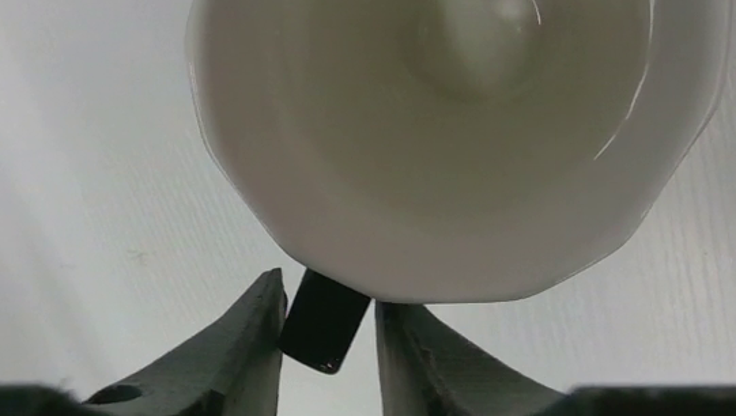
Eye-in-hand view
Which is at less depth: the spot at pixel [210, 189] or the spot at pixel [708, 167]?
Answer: spot at pixel [708, 167]
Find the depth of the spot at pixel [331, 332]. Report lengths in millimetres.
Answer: 127
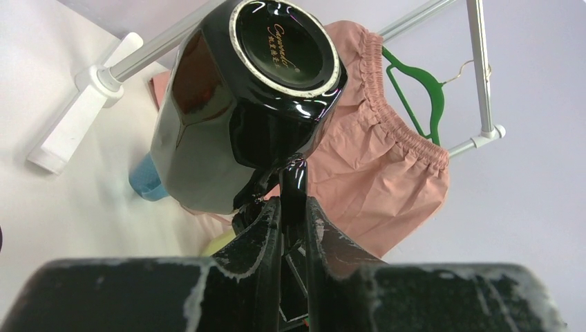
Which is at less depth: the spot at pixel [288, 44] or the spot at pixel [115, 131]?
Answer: spot at pixel [288, 44]
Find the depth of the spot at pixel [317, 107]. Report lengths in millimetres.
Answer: 111
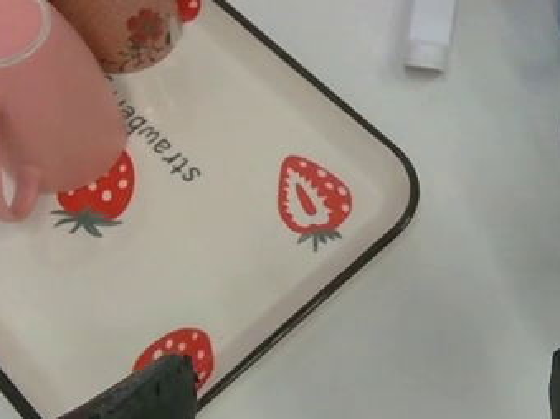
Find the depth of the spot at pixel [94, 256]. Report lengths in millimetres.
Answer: 446
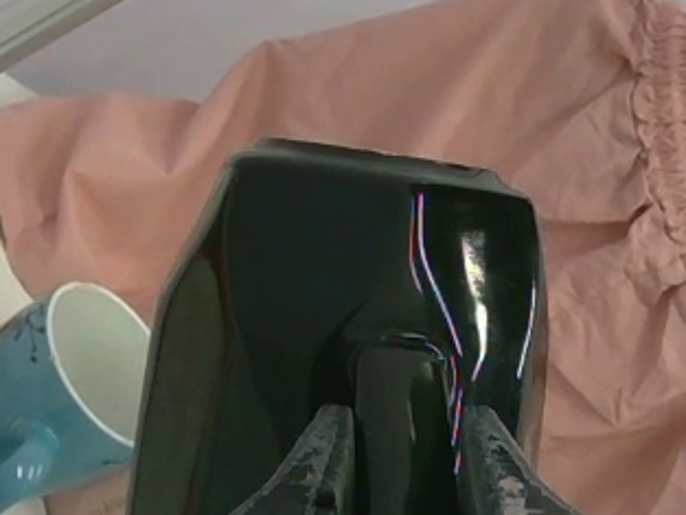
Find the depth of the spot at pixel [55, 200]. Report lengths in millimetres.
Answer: 585
